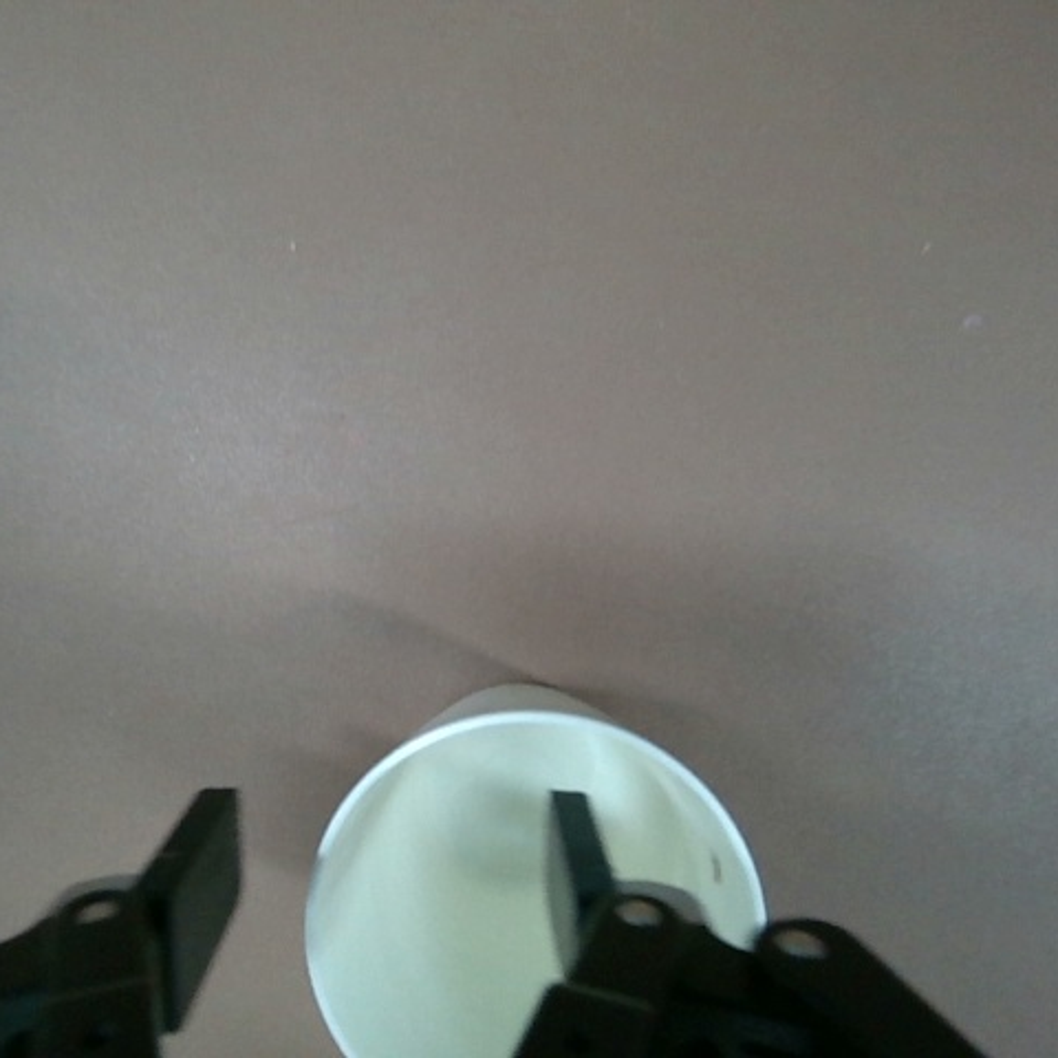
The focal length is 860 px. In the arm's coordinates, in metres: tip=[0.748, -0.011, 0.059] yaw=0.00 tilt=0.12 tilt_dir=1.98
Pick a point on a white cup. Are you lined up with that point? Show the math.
White cup: at (428, 935)
Going straight down, the gripper lands at: (412, 792)
Offset right in the image ≈ 0.006 m
Offset up in the image ≈ -0.025 m
Image right, in the arm's axes = (cos(yaw), sin(yaw)) = (cos(0.00), sin(0.00)) = (1.000, 0.000)
Image up, in the arm's axes = (-sin(yaw), cos(yaw)) = (0.000, 1.000)
Move = offset right × image right + offset up × image up = 0.006 × (1.000, 0.000) + (-0.025) × (0.000, 1.000) = (0.006, -0.025) m
New position = tip + move = (0.748, -0.011) + (0.006, -0.025) = (0.754, -0.036) m
Length of the move = √(0.006² + (-0.025)²) = 0.026 m
Lined up (within 0.02 m)? 0.026 ≥ 0.02, so no
